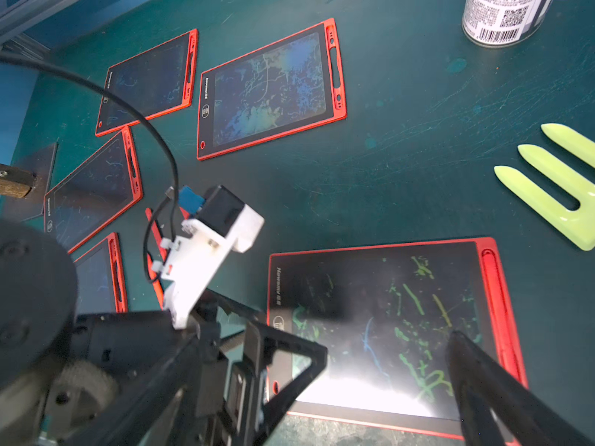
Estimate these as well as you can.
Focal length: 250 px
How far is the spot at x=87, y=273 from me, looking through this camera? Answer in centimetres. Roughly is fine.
Approximately 42 centimetres.

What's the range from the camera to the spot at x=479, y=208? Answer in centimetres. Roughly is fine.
Approximately 22 centimetres.

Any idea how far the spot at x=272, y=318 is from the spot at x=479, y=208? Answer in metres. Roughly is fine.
Approximately 0.23 metres.

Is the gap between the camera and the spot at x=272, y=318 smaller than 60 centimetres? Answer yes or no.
Yes.

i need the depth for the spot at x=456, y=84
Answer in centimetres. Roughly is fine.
Approximately 25 centimetres.

